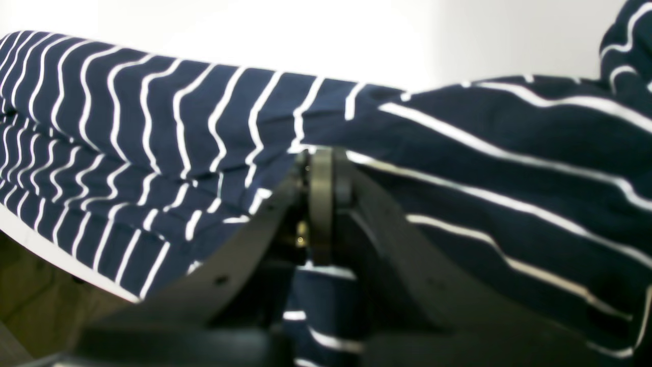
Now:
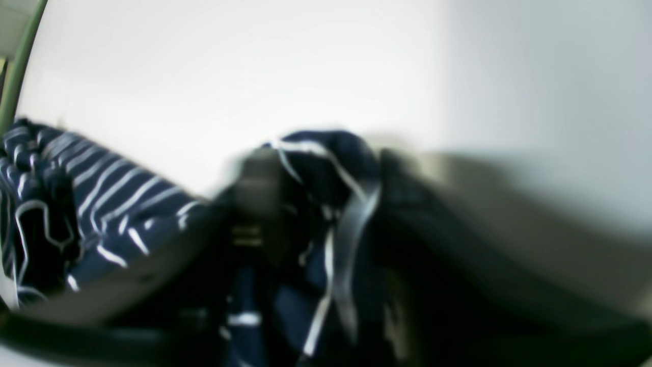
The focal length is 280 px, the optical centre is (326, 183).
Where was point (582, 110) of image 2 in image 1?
out of view
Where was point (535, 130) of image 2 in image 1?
out of view
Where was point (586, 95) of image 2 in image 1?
out of view
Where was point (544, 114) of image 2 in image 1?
out of view
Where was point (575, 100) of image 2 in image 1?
out of view
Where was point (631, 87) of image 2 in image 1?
out of view
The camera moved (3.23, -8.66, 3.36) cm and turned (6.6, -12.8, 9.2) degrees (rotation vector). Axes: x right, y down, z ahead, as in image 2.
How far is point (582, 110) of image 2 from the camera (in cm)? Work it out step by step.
Match in image 1: out of view, so can't triangulate
Depth ≈ 9.4 cm
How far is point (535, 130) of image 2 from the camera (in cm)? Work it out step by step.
Match in image 1: out of view, so can't triangulate
Depth ≈ 10.0 cm
